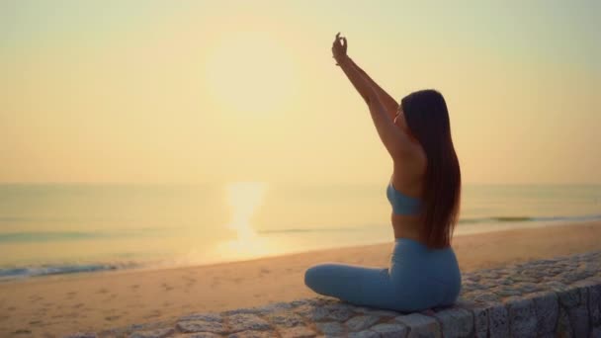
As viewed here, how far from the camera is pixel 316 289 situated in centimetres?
392

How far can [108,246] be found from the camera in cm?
1816

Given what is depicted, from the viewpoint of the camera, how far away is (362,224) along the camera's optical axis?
85.0ft

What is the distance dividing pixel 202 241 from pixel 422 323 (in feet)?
57.4

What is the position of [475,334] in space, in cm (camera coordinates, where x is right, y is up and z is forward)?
(129, -122, 364)

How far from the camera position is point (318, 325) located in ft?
11.5

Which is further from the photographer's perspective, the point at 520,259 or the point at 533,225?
the point at 533,225

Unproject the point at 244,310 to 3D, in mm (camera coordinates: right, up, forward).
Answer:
(-453, -1152, 4020)

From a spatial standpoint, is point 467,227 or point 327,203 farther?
point 327,203

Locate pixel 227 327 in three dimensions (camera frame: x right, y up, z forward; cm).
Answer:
(-52, -114, 354)

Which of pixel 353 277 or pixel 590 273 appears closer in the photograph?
pixel 353 277

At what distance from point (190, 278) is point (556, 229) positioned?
14305mm

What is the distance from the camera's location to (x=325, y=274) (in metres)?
3.82

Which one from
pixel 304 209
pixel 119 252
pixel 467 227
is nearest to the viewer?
pixel 119 252

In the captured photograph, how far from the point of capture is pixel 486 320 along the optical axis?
12.2 ft

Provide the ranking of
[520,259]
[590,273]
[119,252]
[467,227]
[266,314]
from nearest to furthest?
[266,314]
[590,273]
[520,259]
[119,252]
[467,227]

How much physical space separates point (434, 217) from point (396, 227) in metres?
0.29

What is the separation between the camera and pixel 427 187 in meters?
3.22

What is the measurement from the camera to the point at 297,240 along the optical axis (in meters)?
19.9

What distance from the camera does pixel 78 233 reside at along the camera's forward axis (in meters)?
22.4

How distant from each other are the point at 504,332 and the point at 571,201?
4688 cm

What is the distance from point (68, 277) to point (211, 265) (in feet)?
10.7

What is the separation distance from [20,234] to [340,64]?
22.6 metres
